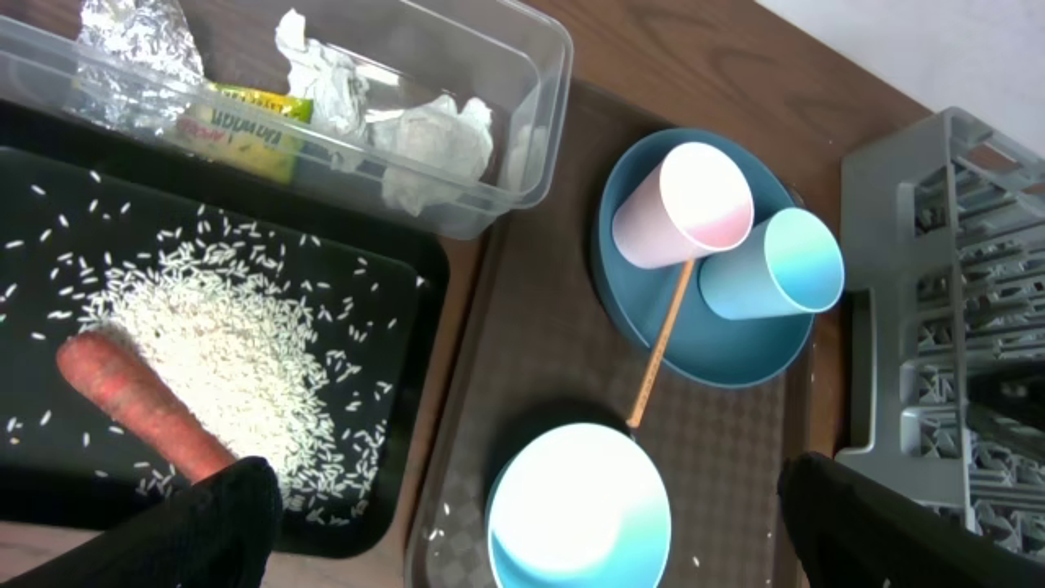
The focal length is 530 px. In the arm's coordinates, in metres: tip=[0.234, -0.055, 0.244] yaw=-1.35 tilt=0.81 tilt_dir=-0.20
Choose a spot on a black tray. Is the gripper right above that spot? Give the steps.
Black tray: pixel (53, 147)
Going straight down, the gripper lands at: (360, 450)
Gap right in the image ≈ -0.181 m
Gap up in the image ≈ 0.162 m
Image right, in the arm's axes = (cos(yaw), sin(yaw)) = (cos(-1.35), sin(-1.35)) = (0.219, -0.976)
Image up, in the arm's axes = (-sin(yaw), cos(yaw)) = (0.976, 0.219)
Move = gap right × image right + gap up × image up = -0.181 × (0.219, -0.976) + 0.162 × (0.976, 0.219) = (0.118, 0.212) m
New position = tip + move = (0.234, -0.055) + (0.118, 0.212) = (0.352, 0.157) m
Length of the move = √(0.118² + 0.212²) = 0.243 m
Lined up (within 0.02 m)? 0.243 ≥ 0.02, so no
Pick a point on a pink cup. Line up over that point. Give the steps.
Pink cup: pixel (683, 218)
Going straight down, the gripper lands at: (360, 450)
Gap right in the image ≈ 0.186 m
Gap up in the image ≈ 0.152 m
Image right, in the arm's axes = (cos(yaw), sin(yaw)) = (cos(-1.35), sin(-1.35)) = (0.219, -0.976)
Image up, in the arm's axes = (-sin(yaw), cos(yaw)) = (0.976, 0.219)
Move = gap right × image right + gap up × image up = 0.186 × (0.219, -0.976) + 0.152 × (0.976, 0.219) = (0.189, -0.148) m
New position = tip + move = (0.234, -0.055) + (0.189, -0.148) = (0.423, -0.203) m
Length of the move = √(0.189² + (-0.148)²) = 0.240 m
Lined up to begin with (within 0.02 m)? 0.240 ≥ 0.02, so no
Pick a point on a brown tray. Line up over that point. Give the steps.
Brown tray: pixel (549, 366)
Going straight down, the gripper lands at: (360, 450)
Gap right in the image ≈ 0.124 m
Gap up in the image ≈ 0.058 m
Image right, in the arm's axes = (cos(yaw), sin(yaw)) = (cos(-1.35), sin(-1.35)) = (0.219, -0.976)
Image up, in the arm's axes = (-sin(yaw), cos(yaw)) = (0.976, 0.219)
Move = gap right × image right + gap up × image up = 0.124 × (0.219, -0.976) + 0.058 × (0.976, 0.219) = (0.084, -0.108) m
New position = tip + move = (0.234, -0.055) + (0.084, -0.108) = (0.318, -0.163) m
Length of the move = √(0.084² + (-0.108)²) = 0.137 m
Lined up to begin with (within 0.02 m)? 0.137 ≥ 0.02, so no
